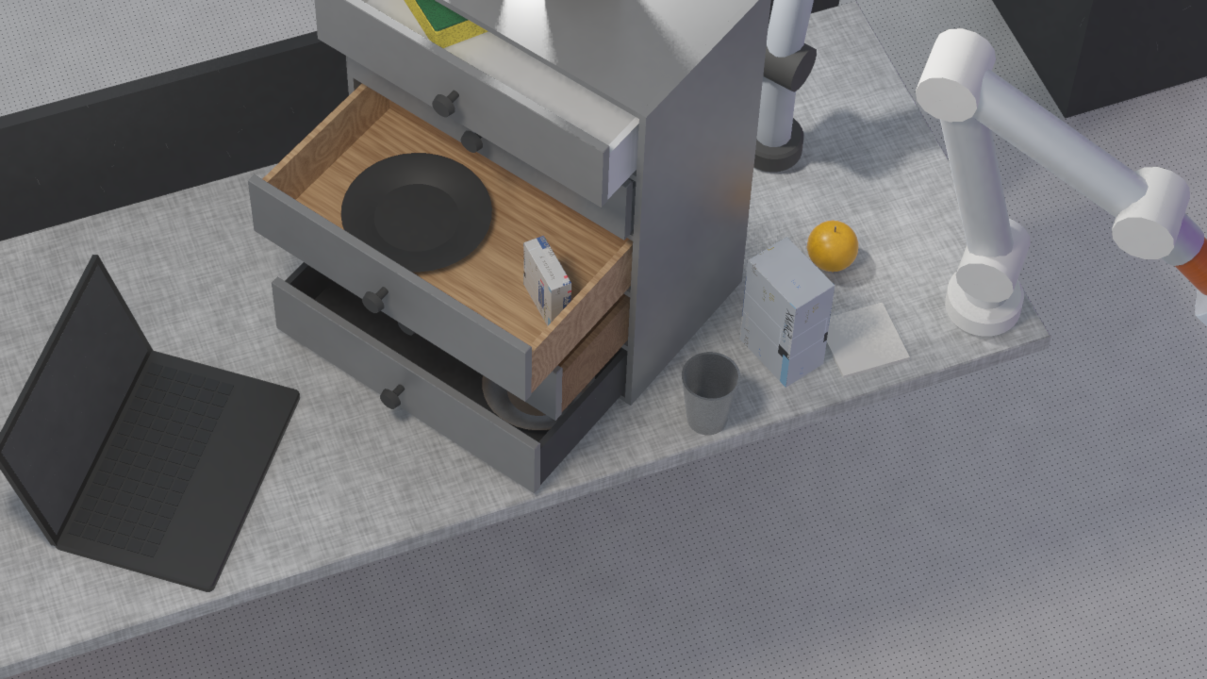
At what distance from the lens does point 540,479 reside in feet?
11.536

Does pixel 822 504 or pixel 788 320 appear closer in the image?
pixel 788 320

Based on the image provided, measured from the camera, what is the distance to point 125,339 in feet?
11.694

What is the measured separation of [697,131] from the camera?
330.3cm

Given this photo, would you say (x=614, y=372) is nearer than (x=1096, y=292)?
Yes

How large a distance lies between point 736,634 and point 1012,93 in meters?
1.350

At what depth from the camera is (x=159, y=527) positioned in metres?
3.474

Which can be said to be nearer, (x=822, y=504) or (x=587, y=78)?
(x=587, y=78)

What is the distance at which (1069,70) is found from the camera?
4.990 metres

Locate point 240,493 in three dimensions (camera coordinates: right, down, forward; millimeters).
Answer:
(-441, 188, 3506)

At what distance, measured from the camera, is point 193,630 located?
4.442m

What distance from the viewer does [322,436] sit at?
3571mm

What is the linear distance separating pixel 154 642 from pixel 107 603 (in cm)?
101.7

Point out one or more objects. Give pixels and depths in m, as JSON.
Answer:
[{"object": "plate", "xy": [418, 210], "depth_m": 3.478}, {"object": "box", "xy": [786, 311], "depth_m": 3.515}]

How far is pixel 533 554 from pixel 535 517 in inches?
2.68

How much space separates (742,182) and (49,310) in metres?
0.902

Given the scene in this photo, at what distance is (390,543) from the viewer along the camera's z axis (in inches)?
137.19

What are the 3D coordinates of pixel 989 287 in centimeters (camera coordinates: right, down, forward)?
(48.3, -6.6, 360.5)
